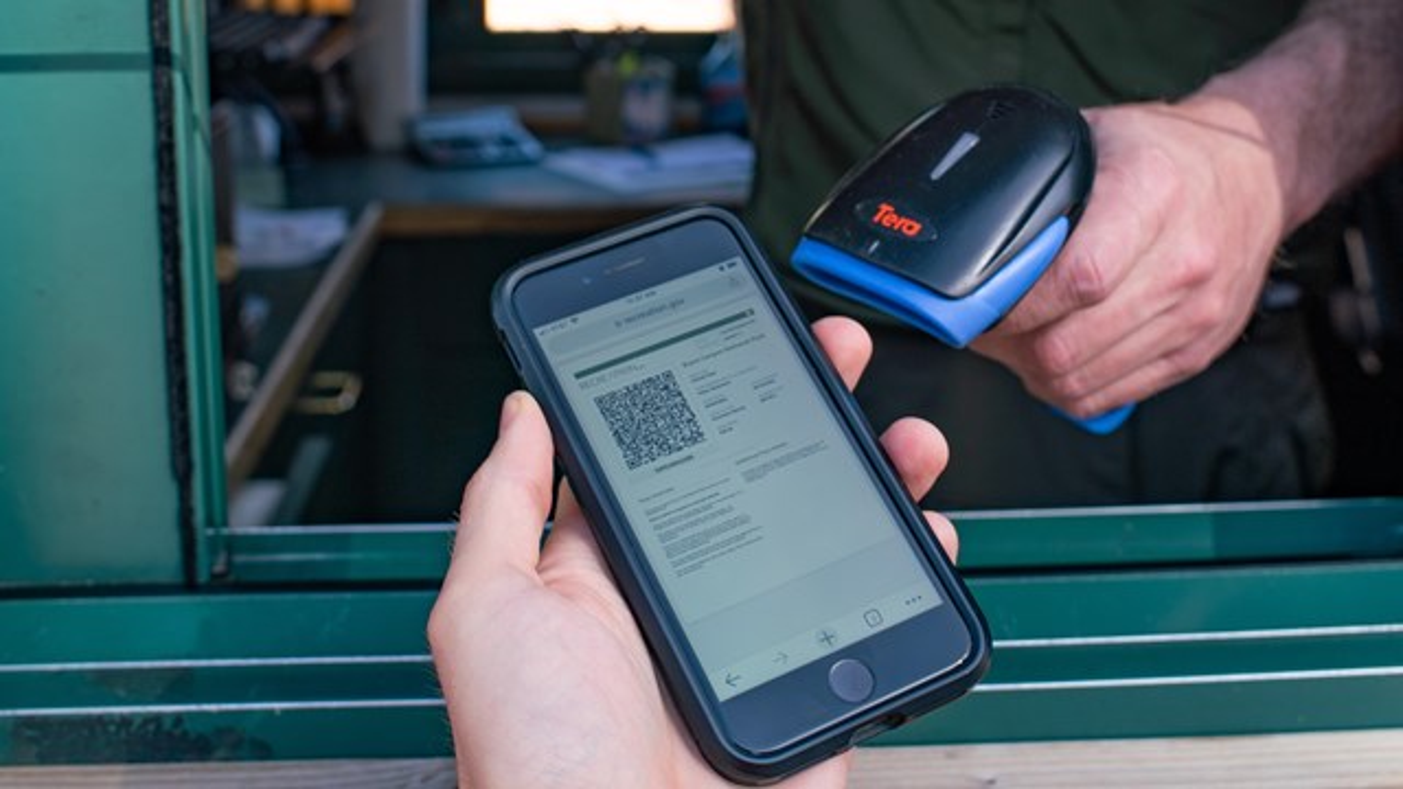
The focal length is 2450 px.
Prompt: Depth to the barcode scanner, please.
Response: 0.653 m

Prompt: Depth to the phone screen, please.
Response: 0.643 m

Prompt: Depth to the surface at (x=582, y=323), please.
Response: 0.648 m

